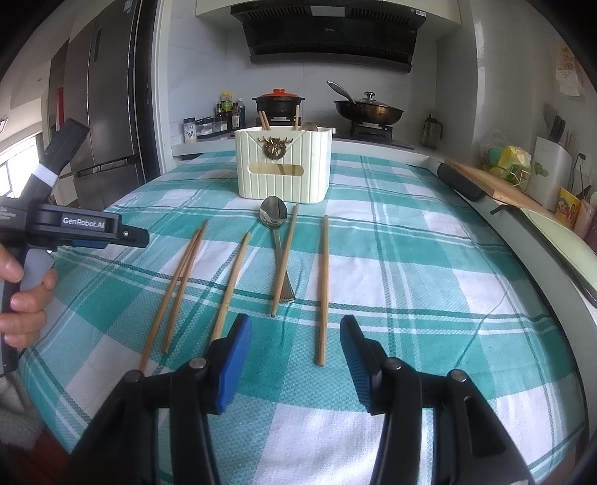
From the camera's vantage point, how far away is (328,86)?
1035mm

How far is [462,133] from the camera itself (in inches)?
27.46

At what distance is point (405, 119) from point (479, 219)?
1.011m

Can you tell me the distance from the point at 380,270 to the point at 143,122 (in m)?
1.048

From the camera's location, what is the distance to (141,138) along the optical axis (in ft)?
2.423

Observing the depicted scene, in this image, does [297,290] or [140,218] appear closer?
[297,290]

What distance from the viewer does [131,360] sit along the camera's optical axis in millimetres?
140

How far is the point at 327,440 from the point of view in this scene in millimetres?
107

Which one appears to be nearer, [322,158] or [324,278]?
[324,278]

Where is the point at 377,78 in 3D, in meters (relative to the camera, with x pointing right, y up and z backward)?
(0.472, 1.020, -0.941)

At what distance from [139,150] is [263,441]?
1129mm

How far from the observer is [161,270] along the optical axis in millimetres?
238

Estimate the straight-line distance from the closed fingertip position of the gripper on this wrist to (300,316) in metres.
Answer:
0.066

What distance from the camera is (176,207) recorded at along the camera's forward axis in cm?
38.7

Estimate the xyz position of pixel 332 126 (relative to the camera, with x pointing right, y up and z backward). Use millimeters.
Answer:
(219, 770, -1169)

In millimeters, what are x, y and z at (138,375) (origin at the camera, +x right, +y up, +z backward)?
(-58, -44, -63)

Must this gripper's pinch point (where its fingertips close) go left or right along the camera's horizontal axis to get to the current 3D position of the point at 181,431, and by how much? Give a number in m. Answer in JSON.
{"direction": "left", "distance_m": 0.032}

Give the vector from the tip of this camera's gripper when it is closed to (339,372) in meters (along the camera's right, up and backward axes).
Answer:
(0.031, -0.046, -0.019)

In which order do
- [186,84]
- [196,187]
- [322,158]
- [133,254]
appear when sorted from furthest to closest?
1. [186,84]
2. [196,187]
3. [322,158]
4. [133,254]

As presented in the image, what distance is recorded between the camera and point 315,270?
0.802ft

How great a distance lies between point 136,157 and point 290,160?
0.910m

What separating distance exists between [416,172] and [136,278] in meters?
0.773

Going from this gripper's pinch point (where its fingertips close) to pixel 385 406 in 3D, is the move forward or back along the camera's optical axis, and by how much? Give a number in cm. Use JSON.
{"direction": "back", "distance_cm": 6.7}

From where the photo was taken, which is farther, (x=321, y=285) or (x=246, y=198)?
(x=246, y=198)

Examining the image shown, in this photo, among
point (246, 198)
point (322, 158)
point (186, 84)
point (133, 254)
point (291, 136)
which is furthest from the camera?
point (186, 84)

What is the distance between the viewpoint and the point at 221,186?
0.469 m

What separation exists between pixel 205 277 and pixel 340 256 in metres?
0.155
